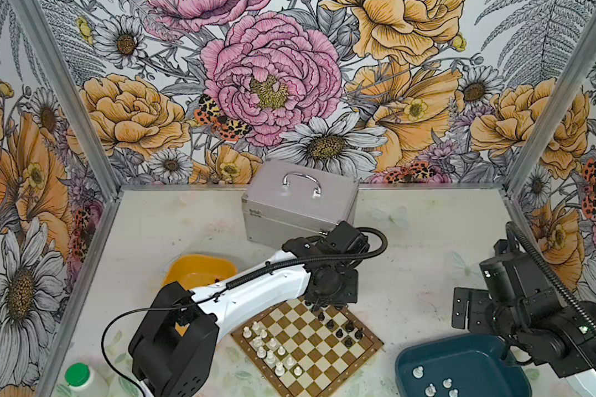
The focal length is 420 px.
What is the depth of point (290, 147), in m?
1.186
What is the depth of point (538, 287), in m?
0.524
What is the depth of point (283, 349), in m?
0.893
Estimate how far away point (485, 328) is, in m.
0.646
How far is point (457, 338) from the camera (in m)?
0.887
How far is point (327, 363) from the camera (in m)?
0.887
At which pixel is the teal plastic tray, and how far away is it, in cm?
(444, 386), 86.4 cm
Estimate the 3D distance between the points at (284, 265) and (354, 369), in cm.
38.8
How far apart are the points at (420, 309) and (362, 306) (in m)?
0.137
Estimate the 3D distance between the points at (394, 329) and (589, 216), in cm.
52.4
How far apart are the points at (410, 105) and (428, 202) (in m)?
0.292
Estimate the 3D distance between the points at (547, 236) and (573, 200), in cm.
14.1
